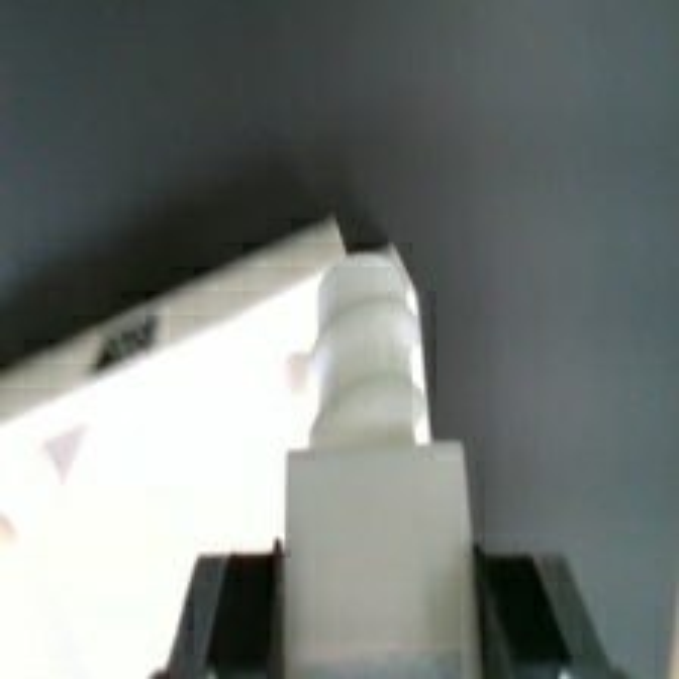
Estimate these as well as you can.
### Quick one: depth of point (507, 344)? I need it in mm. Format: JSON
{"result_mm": 224}

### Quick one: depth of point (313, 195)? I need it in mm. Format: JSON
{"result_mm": 191}

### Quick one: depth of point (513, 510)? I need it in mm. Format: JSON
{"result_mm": 250}

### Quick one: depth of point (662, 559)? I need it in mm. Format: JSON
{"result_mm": 280}

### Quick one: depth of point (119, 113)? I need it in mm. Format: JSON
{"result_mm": 173}

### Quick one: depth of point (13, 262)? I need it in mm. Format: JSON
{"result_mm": 178}

